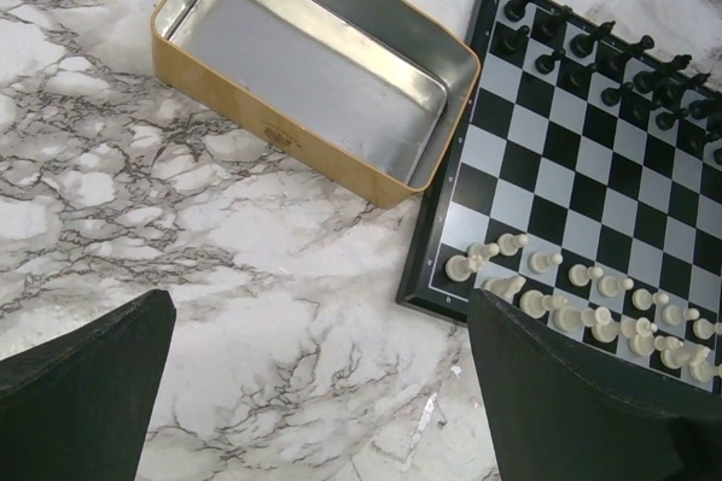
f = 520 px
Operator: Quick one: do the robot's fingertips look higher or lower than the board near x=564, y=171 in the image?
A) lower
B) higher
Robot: A)
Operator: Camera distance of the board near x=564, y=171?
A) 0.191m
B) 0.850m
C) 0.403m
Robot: C)
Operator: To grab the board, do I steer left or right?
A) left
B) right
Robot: B)
